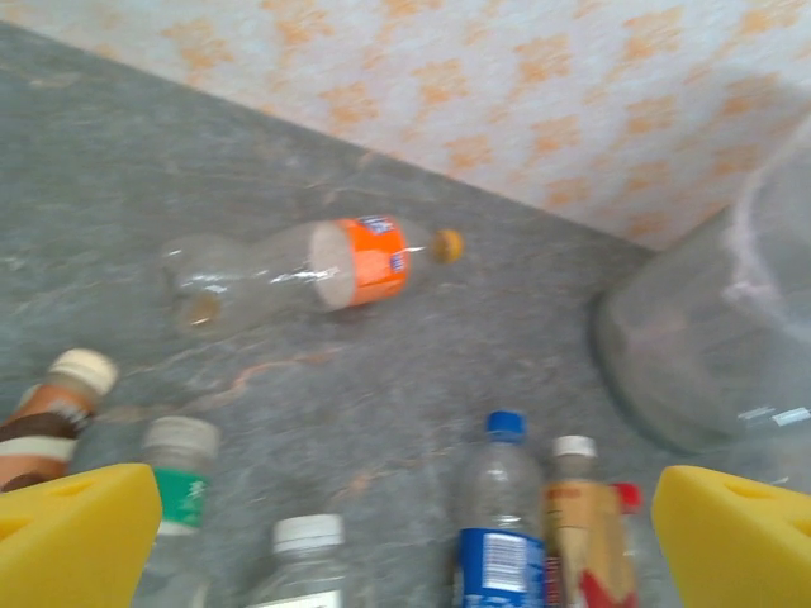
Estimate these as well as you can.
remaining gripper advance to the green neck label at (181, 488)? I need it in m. approximately 0.127 m
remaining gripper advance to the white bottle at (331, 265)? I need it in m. approximately 0.272 m
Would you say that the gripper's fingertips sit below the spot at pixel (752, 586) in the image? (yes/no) no
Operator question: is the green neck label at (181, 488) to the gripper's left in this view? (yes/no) yes
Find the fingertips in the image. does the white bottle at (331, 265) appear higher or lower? higher
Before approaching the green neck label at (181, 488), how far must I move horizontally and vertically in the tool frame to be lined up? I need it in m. 0.121 m left, then 0.134 m down
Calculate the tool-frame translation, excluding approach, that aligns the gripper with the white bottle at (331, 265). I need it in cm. 5.5 cm left, then 6.1 cm down
